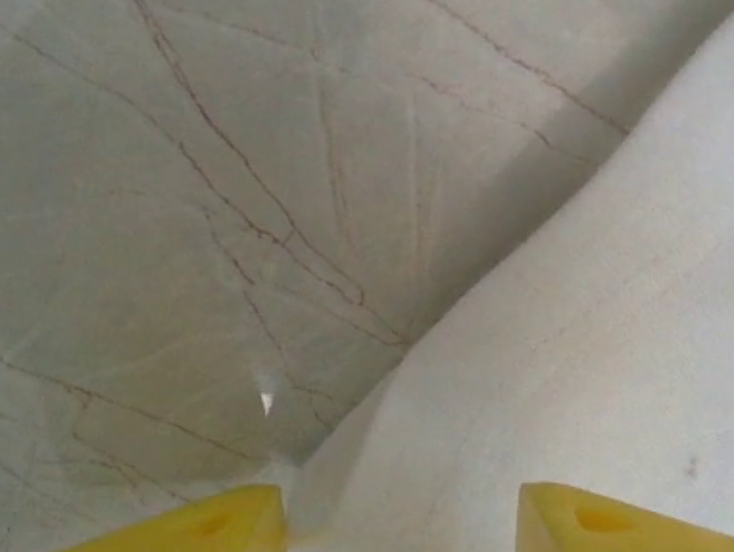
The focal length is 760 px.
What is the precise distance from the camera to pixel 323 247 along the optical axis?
88 mm

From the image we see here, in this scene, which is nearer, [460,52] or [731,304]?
[460,52]

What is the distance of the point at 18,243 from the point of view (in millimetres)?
80

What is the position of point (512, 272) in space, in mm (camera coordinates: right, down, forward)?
(19, -1, 96)

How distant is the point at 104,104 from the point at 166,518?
4.3 cm

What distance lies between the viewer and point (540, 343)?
10.2 cm

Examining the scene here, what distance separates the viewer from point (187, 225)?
0.083 metres

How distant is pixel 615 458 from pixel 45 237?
0.281ft

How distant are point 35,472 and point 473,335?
0.184ft

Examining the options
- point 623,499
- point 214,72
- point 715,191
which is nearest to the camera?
point 214,72

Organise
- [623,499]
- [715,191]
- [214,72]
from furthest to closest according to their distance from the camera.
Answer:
[623,499] → [715,191] → [214,72]

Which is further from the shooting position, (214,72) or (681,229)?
(681,229)

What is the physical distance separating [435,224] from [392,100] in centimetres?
1.6

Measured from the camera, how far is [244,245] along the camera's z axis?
0.086 meters

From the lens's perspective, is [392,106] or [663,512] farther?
[663,512]

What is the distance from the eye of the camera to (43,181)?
3.06 inches

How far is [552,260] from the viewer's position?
96 mm

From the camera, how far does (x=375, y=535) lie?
0.110m

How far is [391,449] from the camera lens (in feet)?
0.339

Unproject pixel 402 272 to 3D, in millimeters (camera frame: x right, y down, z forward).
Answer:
(4, -1, 92)

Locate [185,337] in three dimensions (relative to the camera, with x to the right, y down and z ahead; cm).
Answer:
(-2.1, 0.7, 8.9)

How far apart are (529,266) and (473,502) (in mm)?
38
